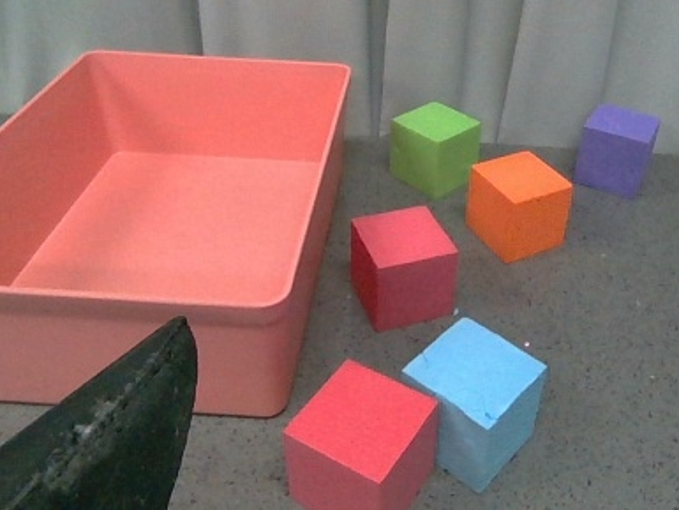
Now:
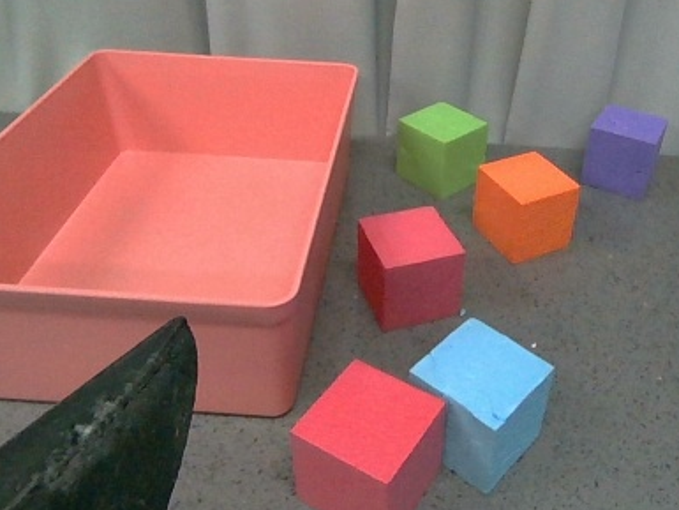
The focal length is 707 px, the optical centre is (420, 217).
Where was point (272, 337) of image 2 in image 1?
[265, 338]
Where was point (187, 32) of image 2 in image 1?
[180, 33]
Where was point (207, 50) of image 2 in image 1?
[200, 50]
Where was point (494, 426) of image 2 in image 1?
[487, 425]
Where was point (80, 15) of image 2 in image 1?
[72, 15]
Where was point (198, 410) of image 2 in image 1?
[194, 410]
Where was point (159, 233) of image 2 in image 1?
[152, 234]
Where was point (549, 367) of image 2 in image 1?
[542, 366]
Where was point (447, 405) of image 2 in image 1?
[439, 404]
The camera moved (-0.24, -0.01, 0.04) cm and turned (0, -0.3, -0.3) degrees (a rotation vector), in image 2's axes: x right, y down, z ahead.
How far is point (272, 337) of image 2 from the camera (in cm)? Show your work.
Same point in image 1: (265, 338)
Lens distortion: small
Corrected for the turn = (265, 338) rotated by (0, 0.3, 0.3) degrees = (268, 337)
Shift in x = 268 - 272 = -4 px, too small to triangulate
Depth ≈ 38.3 cm
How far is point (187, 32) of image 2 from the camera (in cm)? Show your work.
Same point in image 1: (180, 33)
Lens distortion: small
Corrected for the turn = (180, 33) rotated by (0, 0.3, 0.3) degrees = (185, 32)
Shift in x = 185 - 187 = -2 px, too small to triangulate
Depth ≈ 71.0 cm
